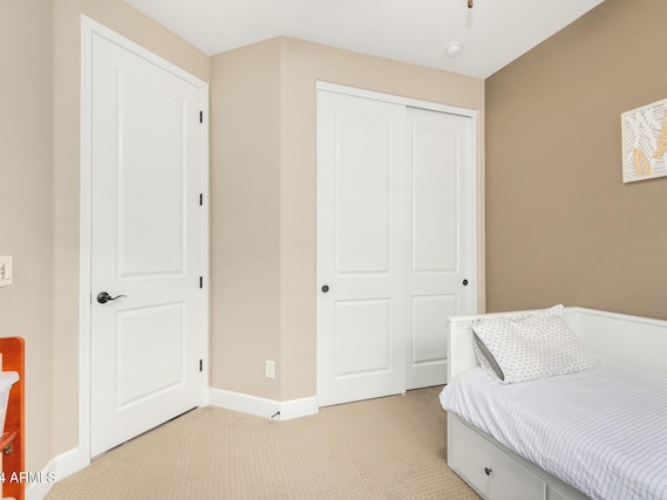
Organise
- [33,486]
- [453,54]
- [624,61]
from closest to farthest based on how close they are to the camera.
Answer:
1. [33,486]
2. [624,61]
3. [453,54]

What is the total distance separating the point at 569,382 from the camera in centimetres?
149

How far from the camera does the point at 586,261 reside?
6.76 ft

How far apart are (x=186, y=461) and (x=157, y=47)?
2440mm

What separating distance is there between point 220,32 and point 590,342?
3.01 meters

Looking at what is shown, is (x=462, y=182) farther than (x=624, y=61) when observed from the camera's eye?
Yes

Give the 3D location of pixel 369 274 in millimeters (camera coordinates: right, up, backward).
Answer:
(277, -185, -2580)

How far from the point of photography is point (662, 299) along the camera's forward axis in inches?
66.0

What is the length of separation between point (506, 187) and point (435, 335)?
1.31 meters

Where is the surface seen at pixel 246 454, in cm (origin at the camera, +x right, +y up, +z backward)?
(-47, -112, -192)

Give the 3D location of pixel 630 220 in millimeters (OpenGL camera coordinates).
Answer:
(1632, 161, -1830)

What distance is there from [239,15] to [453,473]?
285 centimetres

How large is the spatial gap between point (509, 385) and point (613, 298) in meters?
0.99

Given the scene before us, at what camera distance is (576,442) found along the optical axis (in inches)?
42.8

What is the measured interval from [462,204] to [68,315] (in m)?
2.73

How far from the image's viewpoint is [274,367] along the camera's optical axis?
2.34 metres

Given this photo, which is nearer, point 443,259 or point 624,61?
point 624,61

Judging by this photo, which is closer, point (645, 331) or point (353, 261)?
point (645, 331)

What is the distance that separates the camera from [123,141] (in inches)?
80.6

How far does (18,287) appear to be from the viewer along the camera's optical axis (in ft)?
4.94

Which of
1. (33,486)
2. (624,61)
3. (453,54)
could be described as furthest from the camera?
(453,54)

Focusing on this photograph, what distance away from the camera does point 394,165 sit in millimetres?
2644

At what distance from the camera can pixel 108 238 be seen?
197 centimetres
